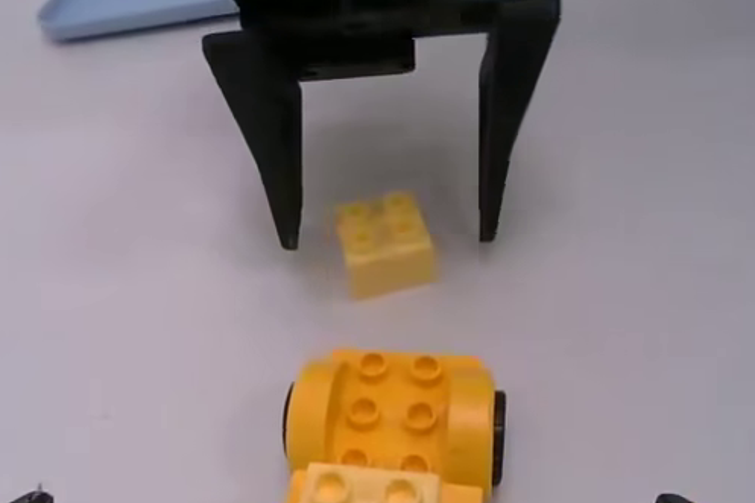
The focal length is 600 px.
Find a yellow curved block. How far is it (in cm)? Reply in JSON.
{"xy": [409, 412], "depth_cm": 16.6}
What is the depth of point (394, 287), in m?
0.227
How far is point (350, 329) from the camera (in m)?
0.219
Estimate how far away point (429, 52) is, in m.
0.345
